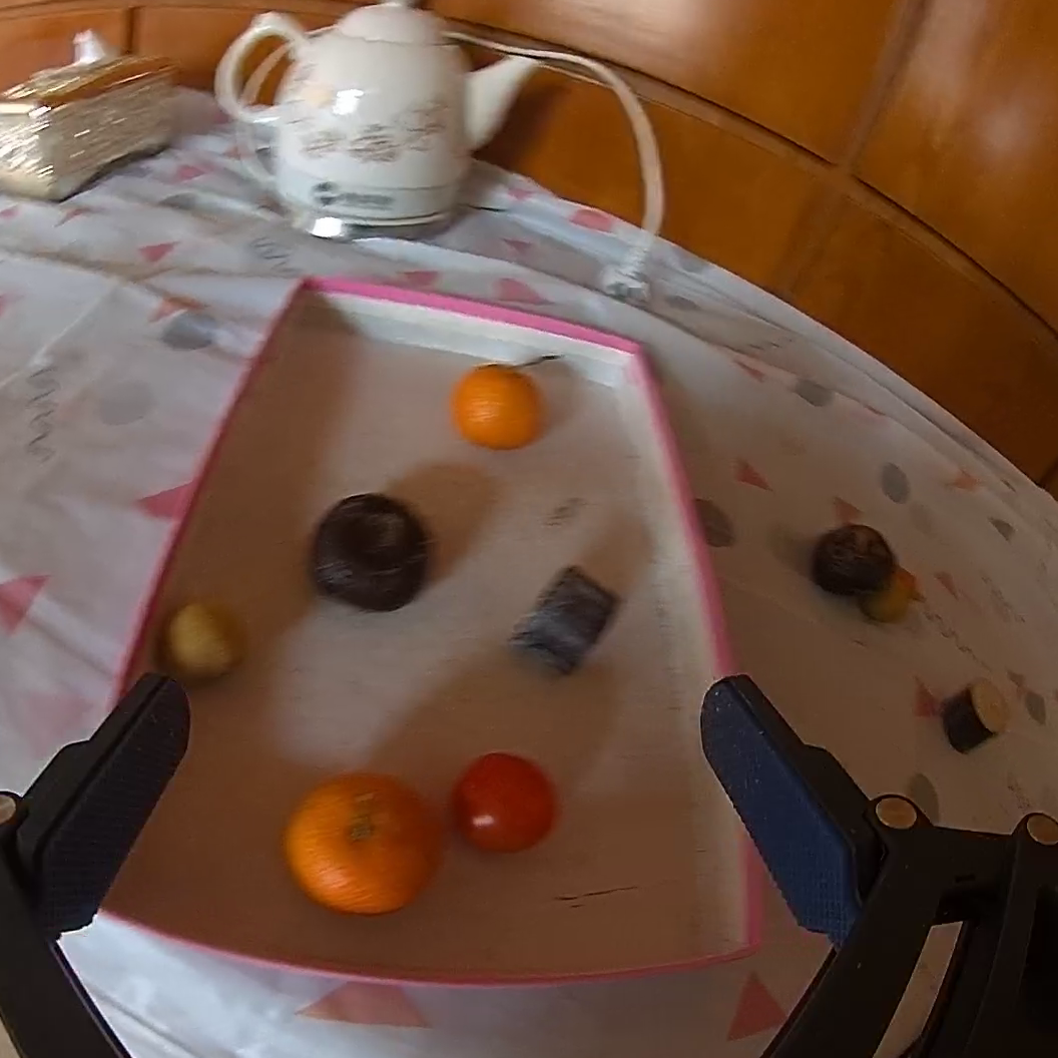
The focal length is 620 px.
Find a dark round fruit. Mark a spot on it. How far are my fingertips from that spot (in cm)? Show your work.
Where the fingertips would meet: pixel (442, 656), depth ≈ 13.1 cm
Dark round fruit: pixel (368, 556), depth ≈ 19.9 cm
Forward = object depth - fingertip depth = 19.9 - 13.1 = 6.8 cm
Right of the fingertips ≈ -2.4 cm
Down from the fingertips ≈ -1.5 cm
Total distance = √(forward² + right² + down²) = √(6.8² + (-2.4)² + (-1.5)²) = 7.4 cm
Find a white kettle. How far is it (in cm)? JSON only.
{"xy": [379, 117], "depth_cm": 34.8}
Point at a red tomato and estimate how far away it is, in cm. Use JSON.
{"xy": [501, 809], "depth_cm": 15.1}
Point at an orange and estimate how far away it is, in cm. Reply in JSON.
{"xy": [362, 845], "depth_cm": 12.7}
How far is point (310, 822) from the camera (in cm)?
13.2
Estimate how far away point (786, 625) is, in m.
0.251
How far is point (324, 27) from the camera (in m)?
0.456
